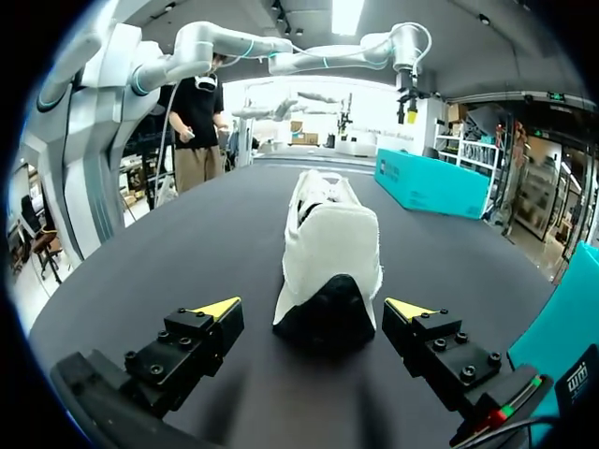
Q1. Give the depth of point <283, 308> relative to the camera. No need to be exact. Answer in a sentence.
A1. It's 159 mm away.

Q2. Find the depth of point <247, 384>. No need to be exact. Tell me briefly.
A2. Approximately 107 mm.

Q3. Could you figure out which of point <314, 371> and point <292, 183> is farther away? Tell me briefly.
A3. Probably point <292, 183>.

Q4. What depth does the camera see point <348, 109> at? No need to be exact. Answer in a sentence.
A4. It's 1522 mm away.

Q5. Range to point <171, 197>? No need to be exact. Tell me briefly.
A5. Maybe 1608 mm.

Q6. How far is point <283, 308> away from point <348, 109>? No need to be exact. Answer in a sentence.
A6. It comes to 1817 mm.

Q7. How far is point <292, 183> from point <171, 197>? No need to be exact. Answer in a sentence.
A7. The distance is about 1704 mm.

